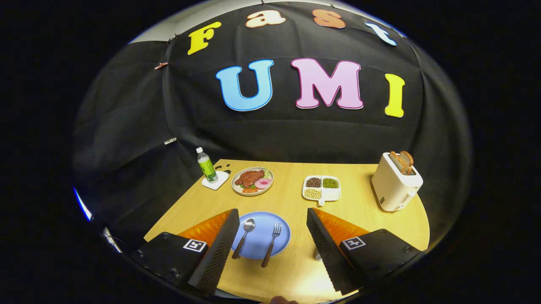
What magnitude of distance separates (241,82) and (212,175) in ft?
1.942

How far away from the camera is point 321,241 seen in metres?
0.089

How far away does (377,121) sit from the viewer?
57.9cm

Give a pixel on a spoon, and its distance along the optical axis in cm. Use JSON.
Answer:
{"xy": [244, 237], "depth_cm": 34.4}

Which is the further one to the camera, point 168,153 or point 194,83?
point 168,153

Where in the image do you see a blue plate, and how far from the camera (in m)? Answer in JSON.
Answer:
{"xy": [259, 246], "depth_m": 0.324}

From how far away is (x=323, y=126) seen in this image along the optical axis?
0.685m

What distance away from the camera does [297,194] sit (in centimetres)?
53.8

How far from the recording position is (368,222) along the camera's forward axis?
33.3 centimetres

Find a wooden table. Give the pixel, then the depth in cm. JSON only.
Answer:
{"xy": [363, 211], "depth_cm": 38.4}

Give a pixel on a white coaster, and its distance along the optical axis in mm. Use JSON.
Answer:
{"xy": [215, 181], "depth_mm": 672}

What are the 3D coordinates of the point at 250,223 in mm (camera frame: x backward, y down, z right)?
(-411, 253, -78)

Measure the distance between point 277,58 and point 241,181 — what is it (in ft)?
2.429

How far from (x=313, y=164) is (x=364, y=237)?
69.3 cm

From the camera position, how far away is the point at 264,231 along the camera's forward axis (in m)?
0.382

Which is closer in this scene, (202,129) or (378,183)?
(378,183)

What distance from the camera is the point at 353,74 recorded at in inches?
18.88

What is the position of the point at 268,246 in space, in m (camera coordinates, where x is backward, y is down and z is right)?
(-0.323, 0.295, -0.014)

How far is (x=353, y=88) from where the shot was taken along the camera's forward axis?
0.527m

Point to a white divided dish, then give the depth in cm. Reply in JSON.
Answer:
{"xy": [322, 188], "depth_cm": 52.4}

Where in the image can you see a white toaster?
(396,182)

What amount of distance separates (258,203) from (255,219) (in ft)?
0.316

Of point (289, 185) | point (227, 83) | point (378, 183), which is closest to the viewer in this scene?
point (378, 183)
